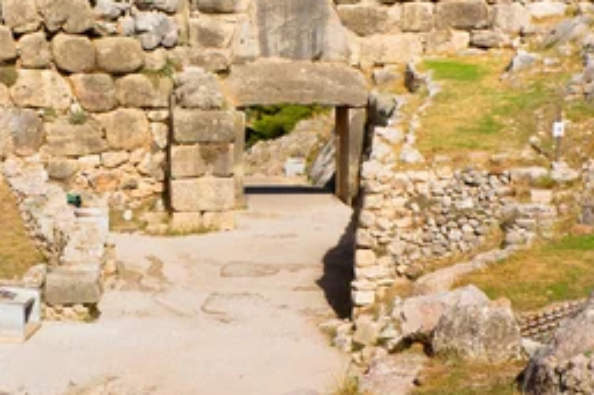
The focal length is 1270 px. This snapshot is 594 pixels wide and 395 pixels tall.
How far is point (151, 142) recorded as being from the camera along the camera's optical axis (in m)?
17.4

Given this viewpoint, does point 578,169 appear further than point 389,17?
No

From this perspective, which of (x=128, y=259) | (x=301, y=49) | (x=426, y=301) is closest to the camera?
(x=426, y=301)

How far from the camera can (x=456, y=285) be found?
1149 cm

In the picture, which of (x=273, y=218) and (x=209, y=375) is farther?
(x=273, y=218)

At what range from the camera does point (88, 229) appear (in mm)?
14239

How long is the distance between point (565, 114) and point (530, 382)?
7.77 m

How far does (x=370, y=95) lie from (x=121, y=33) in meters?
3.66

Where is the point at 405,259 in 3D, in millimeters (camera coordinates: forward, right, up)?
(13567, 1129, -653)

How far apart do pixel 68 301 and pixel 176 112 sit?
15.5ft

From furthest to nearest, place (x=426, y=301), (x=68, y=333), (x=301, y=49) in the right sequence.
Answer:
(x=301, y=49)
(x=68, y=333)
(x=426, y=301)

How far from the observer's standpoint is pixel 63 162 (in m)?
17.0

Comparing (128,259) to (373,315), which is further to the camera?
(128,259)

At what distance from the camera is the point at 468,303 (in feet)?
32.1

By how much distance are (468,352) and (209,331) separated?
154 inches

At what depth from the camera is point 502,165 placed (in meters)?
14.2

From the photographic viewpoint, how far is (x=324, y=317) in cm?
1346

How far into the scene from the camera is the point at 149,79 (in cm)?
1726

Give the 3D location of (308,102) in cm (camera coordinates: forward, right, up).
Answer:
(1824, 16, 135)

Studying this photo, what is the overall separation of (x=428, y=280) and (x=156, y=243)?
5277mm

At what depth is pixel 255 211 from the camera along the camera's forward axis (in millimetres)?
18620

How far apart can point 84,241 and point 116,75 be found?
3.84 meters

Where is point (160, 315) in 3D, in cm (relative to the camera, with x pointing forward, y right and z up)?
(1331, -143, -124)
